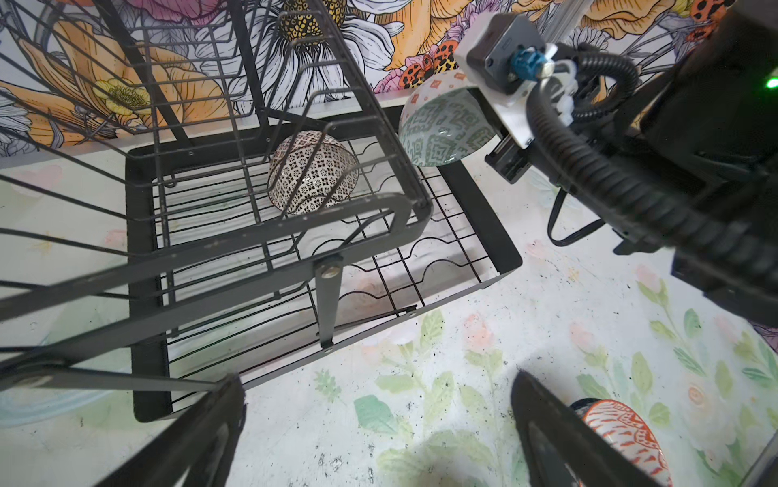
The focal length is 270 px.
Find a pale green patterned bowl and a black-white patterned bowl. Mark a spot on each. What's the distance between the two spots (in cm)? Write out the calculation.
Pale green patterned bowl: pixel (442, 126), depth ~ 32.0 cm
Black-white patterned bowl: pixel (311, 177), depth ~ 32.7 cm
Offset across the image ~ 16.4 cm
Depth offset = 32.7 - 32.0 = 0.7 cm
Total distance = sqrt(offset across the image**2 + depth offset**2) = sqrt(16.4**2 + 0.7**2) = 16.4 cm
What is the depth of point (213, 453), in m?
0.079
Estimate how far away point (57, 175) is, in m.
0.361
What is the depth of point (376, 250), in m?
0.125
